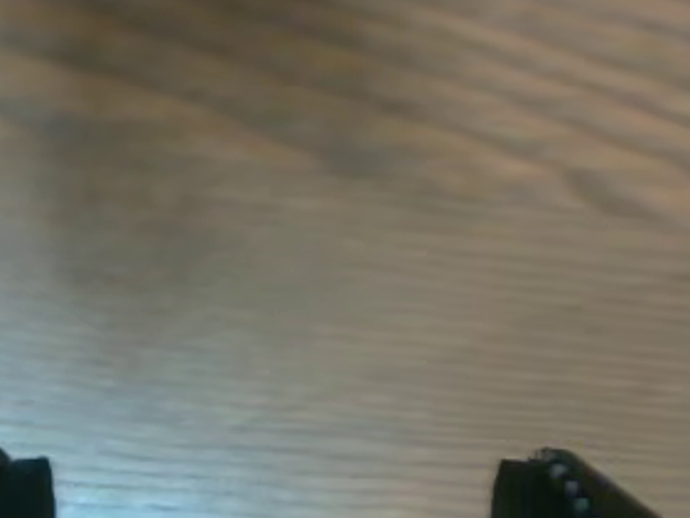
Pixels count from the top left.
Relative to the camera, the surface at column 583, row 229 sits at a depth of 258 millimeters.
As the crow flies, the surface at column 583, row 229 to the surface at column 354, row 249 is 76 millimeters.
Of the surface at column 556, row 92 and the surface at column 15, row 325, the one farther from the camera is the surface at column 556, row 92.
The vector from the surface at column 293, row 141 to the surface at column 15, row 325 has a length of 91 millimeters.
The surface at column 136, row 317 sits 214 millimeters from the camera.
